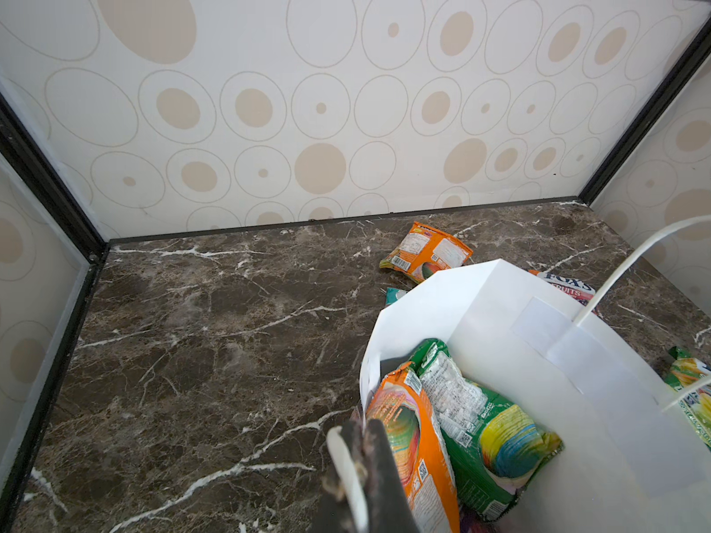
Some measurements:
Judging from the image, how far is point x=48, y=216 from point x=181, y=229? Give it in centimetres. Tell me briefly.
About 19.1 centimetres.
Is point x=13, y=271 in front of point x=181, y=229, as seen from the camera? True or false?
True
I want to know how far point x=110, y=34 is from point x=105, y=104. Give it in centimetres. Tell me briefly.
About 9.1 centimetres apart.
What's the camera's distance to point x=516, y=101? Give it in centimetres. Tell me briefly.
The depth is 60.1 centimetres.
